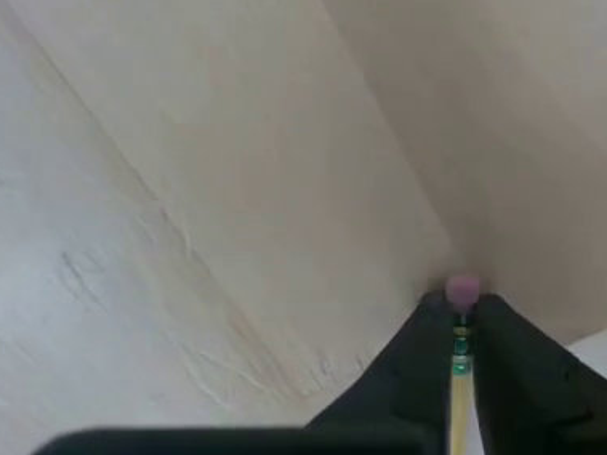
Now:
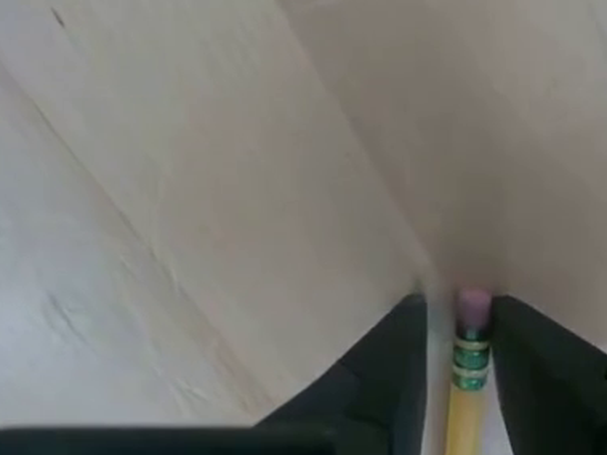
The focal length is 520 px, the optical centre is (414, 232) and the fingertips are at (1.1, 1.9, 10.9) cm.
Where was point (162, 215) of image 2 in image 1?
[178, 175]
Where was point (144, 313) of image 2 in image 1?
[158, 274]
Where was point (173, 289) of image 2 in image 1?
[186, 251]
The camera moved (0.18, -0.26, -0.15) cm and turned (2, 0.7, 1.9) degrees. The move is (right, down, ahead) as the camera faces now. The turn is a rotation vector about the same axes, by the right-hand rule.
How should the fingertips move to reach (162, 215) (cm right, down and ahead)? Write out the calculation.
Same point in image 1: (178, 175)
Lens distortion: small
With the camera's turn undone = (178, 175) rotated by (-2, -0.7, -1.9) degrees = (170, 201)
Parallax in y = 201 − 215 = -14 px
Pixels from centre = 201 − 232 = -31 px
Depth = (focal length × move down − pixels from centre × move ahead) ÷ parallax = (520 × (-0.26) − (-31) × (-0.15)) ÷ (-14) = (-135.2 − 4.65) ÷ (-14) = -139.85 ÷ (-14) = 10.0 cm
Right of the camera = (x − centre x) × depth ÷ focal length = (162 − 414) × 10.0 ÷ 520 = -4.8 cm
Down from the camera = (y − centre y) × depth ÷ focal length = (215 − 232) × 10.0 ÷ 520 = -0.3 cm
From the fingertips = (right, down, depth) − fingertips = (-4.8, -0.3, 10.0) − (1.1, 1.9, 10.9) = (-5.9, -2.2, -0.9) cm
Would the fingertips close on that exact spot? no
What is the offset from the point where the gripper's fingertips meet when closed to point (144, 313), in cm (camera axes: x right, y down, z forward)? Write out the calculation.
Same point in image 1: (158, 274)
Lens distortion: small
With the camera's turn undone = (158, 274) rotated by (-2, -0.7, -1.9) degrees = (151, 301)
Parallax in y = 301 − 313 = -12 px
Pixels from centre = 301 − 232 = 69 px
Depth = (focal length × move down − pixels from centre × move ahead) ÷ parallax = (520 × (-0.26) − 69 × (-0.15)) ÷ (-12) = (-135.2 − (-10.35)) ÷ (-12) = -124.85 ÷ (-12) = 10.4 cm
Right of the camera = (x − centre x) × depth ÷ focal length = (144 − 414) × 10.4 ÷ 520 = -5.4 cm
Down from the camera = (y − centre y) × depth ÷ focal length = (313 − 232) × 10.4 ÷ 520 = 1.6 cm
From the fingertips = (right, down, depth) − fingertips = (-5.4, 1.6, 10.4) − (1.1, 1.9, 10.9) = (-6.5, -0.3, -0.5) cm
Would the fingertips close on that exact spot? no
